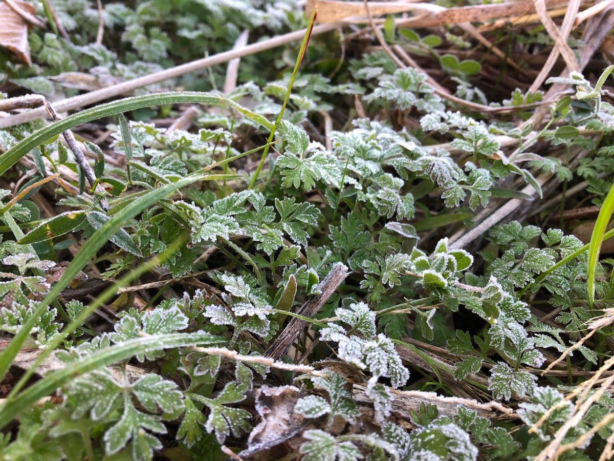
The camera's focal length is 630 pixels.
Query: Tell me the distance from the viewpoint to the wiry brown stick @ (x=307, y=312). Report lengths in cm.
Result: The depth is 31.4 cm.
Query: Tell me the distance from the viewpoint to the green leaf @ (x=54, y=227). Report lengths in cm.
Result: The depth is 31.2 cm.
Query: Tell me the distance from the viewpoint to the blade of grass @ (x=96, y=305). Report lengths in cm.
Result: The depth is 23.3 cm.
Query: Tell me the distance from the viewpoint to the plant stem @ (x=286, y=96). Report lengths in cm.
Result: The depth is 34.1 cm.
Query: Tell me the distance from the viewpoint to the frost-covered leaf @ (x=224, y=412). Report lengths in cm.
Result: The depth is 26.8 cm.
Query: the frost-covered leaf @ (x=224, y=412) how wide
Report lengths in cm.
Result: Roughly 2.6 cm.
